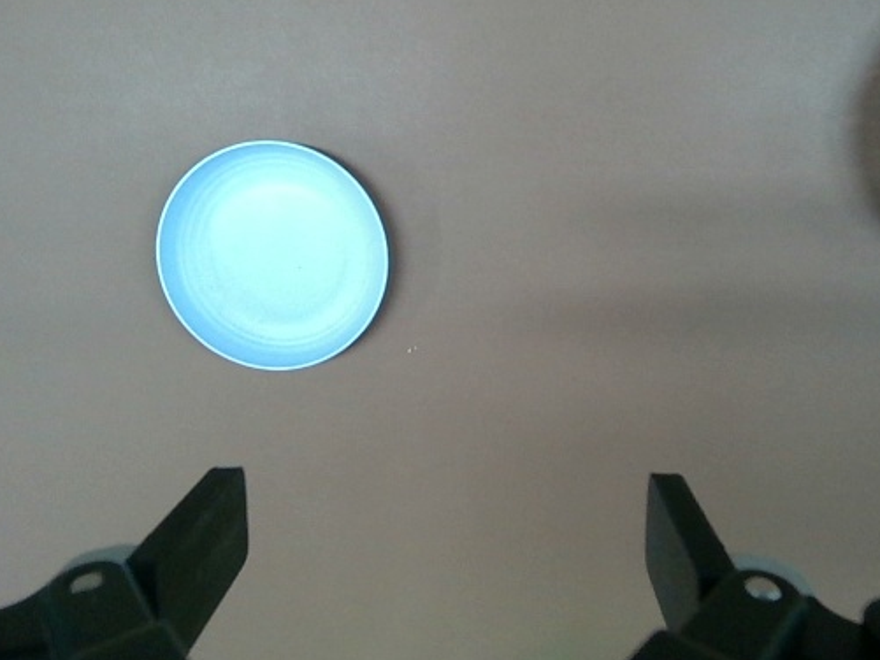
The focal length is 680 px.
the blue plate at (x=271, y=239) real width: 19.8 centimeters
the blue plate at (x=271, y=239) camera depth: 59.5 centimeters
